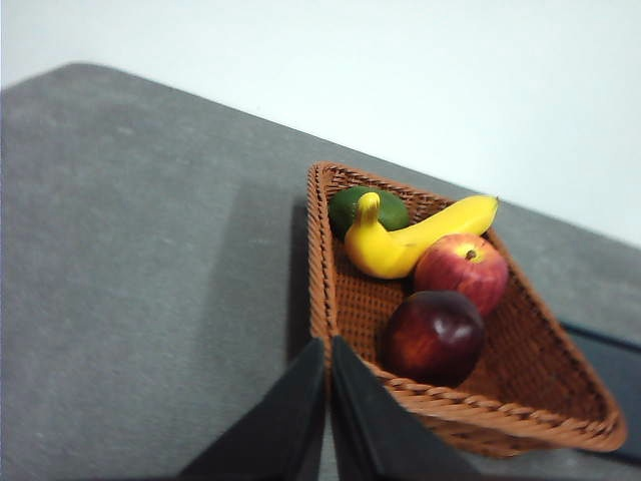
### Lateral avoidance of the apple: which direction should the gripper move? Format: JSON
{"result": "left"}

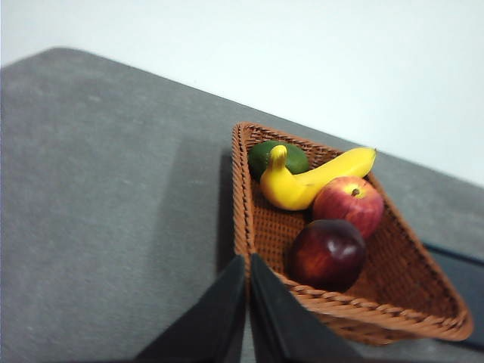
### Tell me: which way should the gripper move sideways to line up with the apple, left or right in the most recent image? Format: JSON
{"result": "right"}

